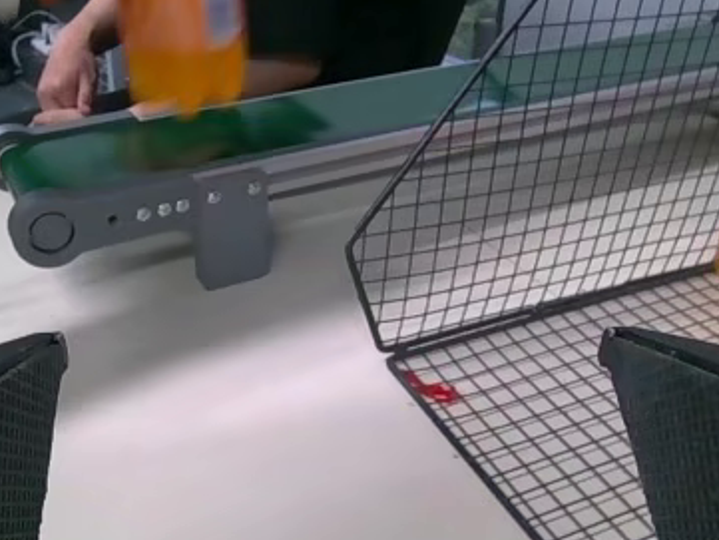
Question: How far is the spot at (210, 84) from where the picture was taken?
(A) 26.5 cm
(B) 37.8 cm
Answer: B

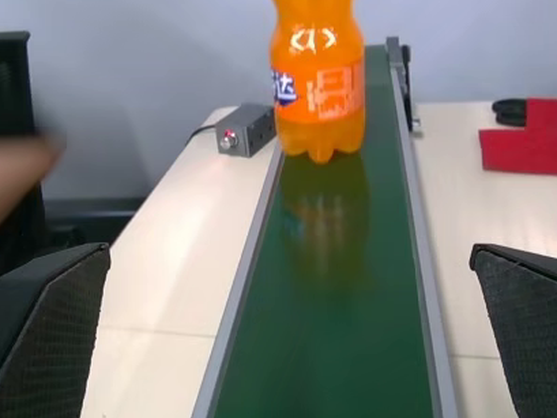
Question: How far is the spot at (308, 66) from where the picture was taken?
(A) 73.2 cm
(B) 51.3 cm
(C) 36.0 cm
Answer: C

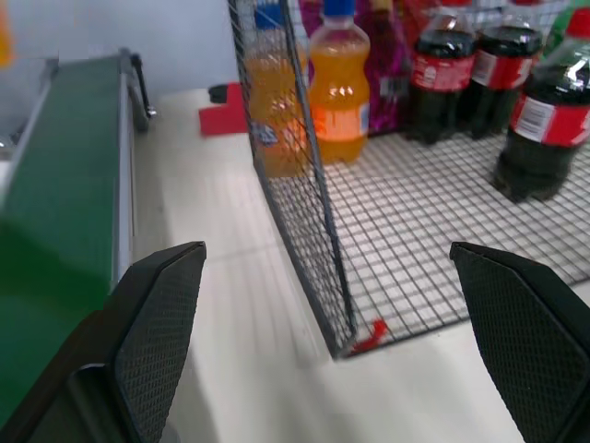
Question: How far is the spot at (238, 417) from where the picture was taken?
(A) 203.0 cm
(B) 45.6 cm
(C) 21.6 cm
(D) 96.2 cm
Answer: C

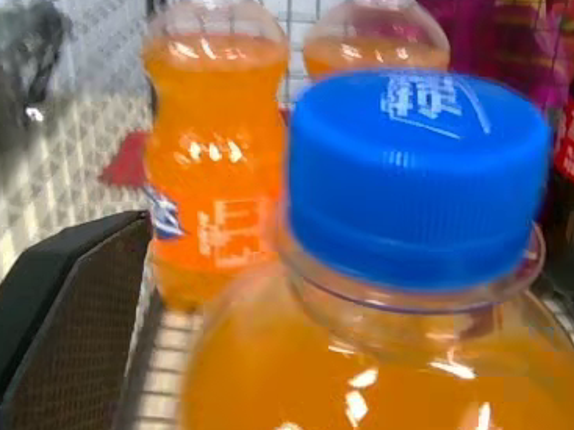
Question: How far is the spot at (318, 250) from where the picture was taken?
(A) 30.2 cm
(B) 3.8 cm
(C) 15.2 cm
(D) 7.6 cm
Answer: D

